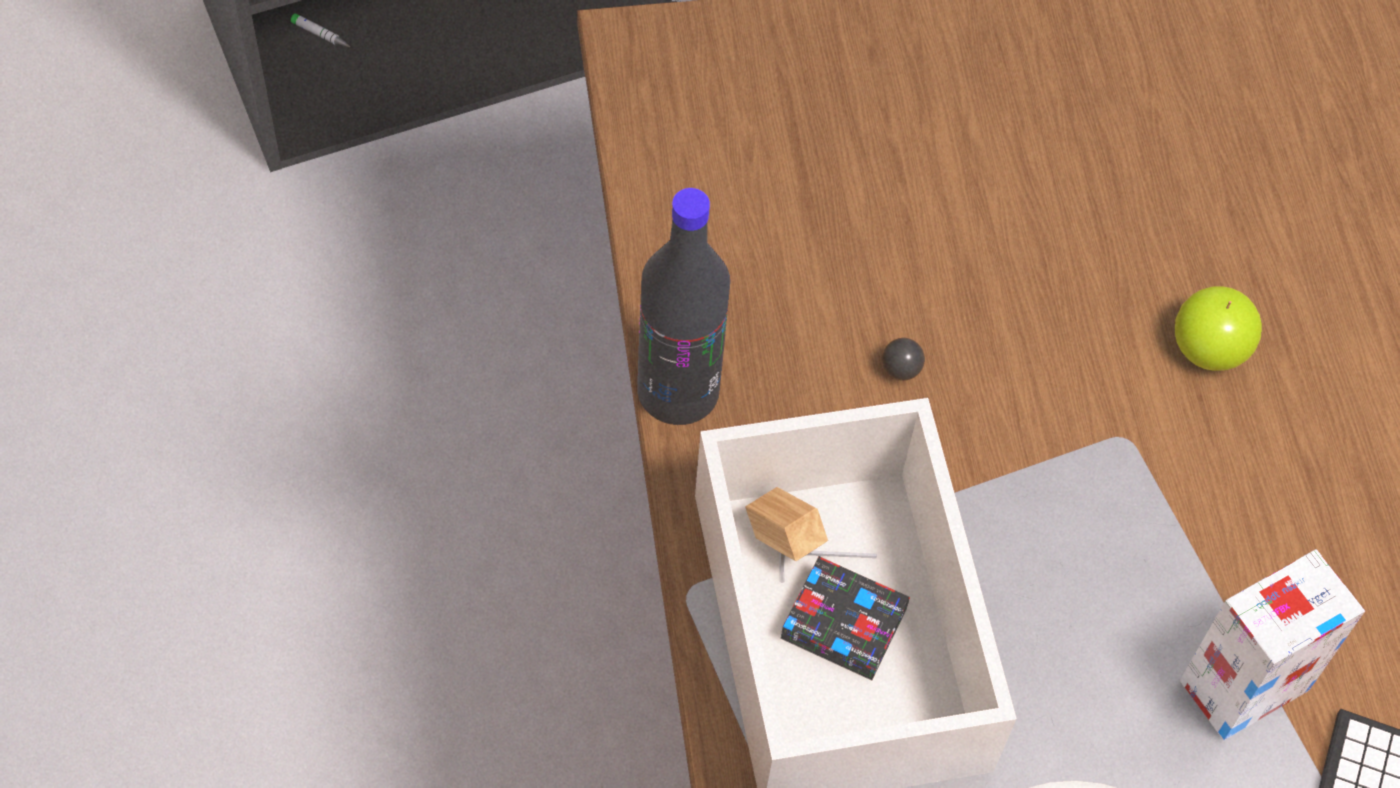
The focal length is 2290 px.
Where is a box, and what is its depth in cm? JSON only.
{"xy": [845, 618], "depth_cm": 197.2}
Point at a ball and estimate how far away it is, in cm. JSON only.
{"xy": [903, 359], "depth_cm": 209.8}
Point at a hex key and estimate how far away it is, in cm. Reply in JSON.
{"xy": [823, 554], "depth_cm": 202.9}
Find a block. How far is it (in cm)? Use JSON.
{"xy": [786, 523], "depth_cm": 197.4}
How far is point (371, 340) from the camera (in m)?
2.882
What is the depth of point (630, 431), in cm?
283.3
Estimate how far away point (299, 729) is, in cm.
262.1
